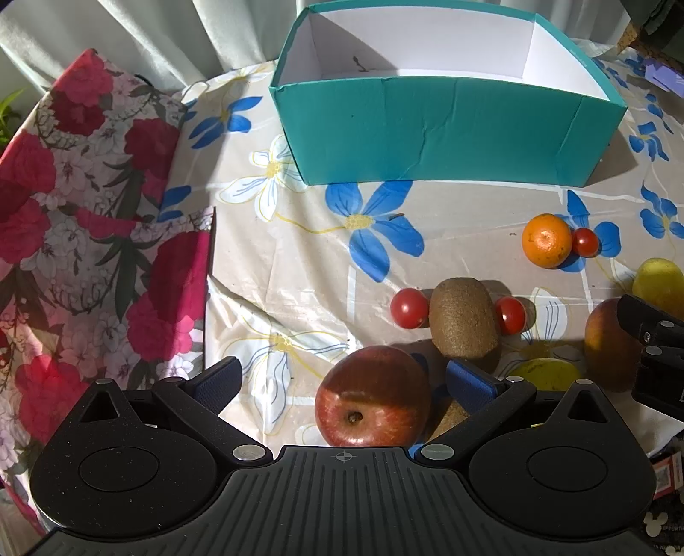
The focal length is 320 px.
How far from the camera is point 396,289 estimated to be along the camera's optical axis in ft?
0.767

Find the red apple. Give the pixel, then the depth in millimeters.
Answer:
[373,397], 156 millimeters

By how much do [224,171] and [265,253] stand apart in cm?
12.2

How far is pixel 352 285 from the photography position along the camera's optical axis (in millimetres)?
240

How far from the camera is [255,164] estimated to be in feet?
1.008

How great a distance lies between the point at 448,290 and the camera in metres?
0.194

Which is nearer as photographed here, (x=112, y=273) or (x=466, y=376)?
(x=466, y=376)

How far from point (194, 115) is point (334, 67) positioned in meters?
0.205

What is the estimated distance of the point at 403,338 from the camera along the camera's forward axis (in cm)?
21.9

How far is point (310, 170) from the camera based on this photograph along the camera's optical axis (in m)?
0.265

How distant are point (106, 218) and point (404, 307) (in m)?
0.301

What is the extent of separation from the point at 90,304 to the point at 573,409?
0.340 m

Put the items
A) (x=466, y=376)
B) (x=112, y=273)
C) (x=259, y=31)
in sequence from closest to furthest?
(x=466, y=376) → (x=112, y=273) → (x=259, y=31)

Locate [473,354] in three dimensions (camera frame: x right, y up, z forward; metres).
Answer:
(0.079, -0.043, 0.175)

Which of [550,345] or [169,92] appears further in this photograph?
[169,92]

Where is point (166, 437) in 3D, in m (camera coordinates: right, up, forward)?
(-0.039, -0.035, 0.058)

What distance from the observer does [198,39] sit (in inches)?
13.61

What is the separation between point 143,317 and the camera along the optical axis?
0.255 metres
